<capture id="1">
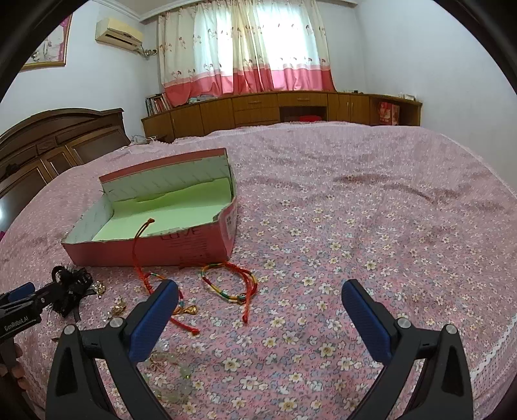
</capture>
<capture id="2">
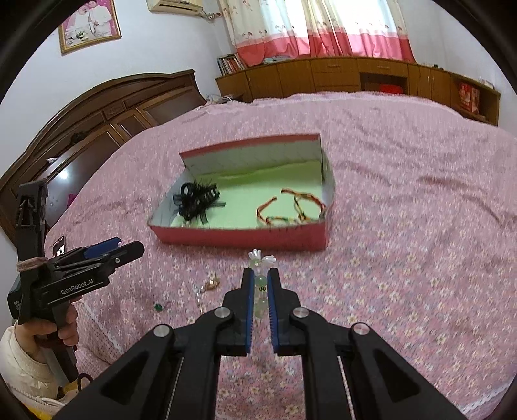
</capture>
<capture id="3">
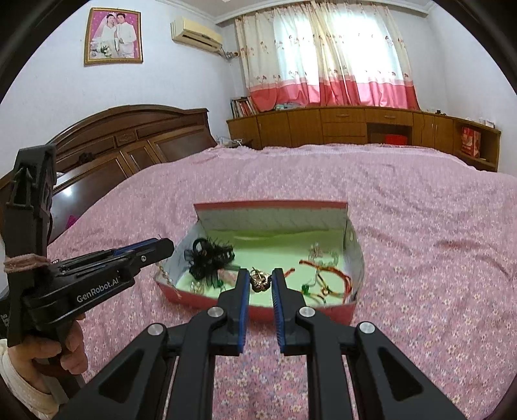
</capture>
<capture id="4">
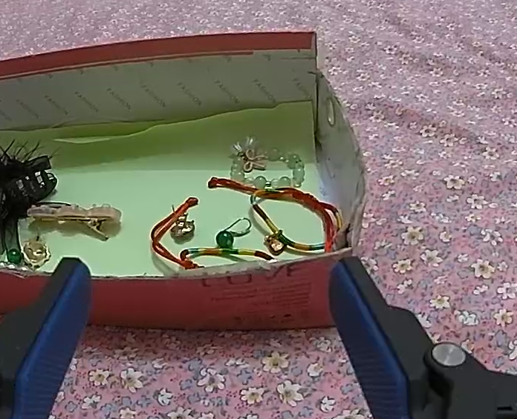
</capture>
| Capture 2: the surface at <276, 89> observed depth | 1870 mm. |
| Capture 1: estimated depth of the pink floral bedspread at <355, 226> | 217 mm. |
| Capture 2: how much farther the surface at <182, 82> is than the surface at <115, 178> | 815 mm. |
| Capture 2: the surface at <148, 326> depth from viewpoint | 210 mm. |
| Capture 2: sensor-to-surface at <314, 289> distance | 197 mm. |
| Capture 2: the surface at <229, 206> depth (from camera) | 334 mm. |
